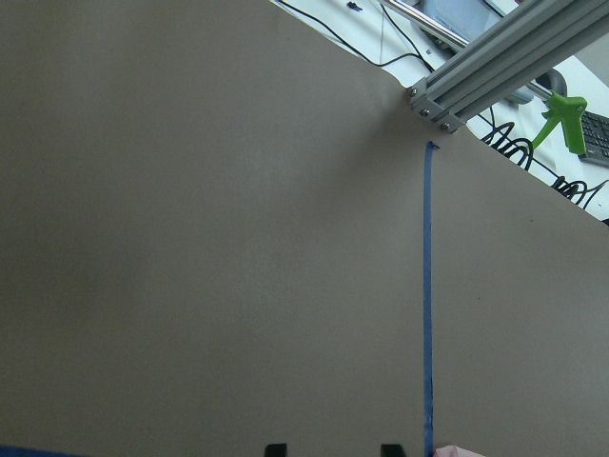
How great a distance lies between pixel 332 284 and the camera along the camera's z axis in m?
0.35

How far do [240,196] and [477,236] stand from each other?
0.918ft

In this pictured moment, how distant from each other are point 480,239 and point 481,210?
0.04 m

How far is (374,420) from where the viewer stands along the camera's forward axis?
1.073 feet

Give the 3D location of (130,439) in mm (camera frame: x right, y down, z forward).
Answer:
(-93, 112, 237)

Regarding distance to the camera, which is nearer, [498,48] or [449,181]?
[498,48]

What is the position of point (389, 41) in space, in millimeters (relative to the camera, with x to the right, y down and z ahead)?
(136, -304, 710)

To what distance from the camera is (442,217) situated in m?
0.46

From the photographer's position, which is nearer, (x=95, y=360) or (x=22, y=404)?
(x=22, y=404)

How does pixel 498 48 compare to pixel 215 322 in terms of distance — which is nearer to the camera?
pixel 215 322

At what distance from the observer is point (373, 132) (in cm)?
44.0

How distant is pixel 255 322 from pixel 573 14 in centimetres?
35.5

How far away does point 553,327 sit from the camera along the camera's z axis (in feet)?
1.65

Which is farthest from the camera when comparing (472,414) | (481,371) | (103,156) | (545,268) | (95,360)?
(545,268)

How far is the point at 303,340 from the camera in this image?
0.32m

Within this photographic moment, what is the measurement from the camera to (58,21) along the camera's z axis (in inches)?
11.59

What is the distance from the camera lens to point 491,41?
407mm

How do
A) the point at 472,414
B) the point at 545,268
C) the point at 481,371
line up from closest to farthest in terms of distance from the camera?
1. the point at 472,414
2. the point at 481,371
3. the point at 545,268

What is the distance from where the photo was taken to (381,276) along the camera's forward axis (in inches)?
14.94

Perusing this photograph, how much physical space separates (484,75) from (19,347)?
0.43 metres

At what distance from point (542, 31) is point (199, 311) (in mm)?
367

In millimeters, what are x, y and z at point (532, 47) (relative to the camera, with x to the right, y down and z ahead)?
(202, -164, 393)

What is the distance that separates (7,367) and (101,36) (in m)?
0.22
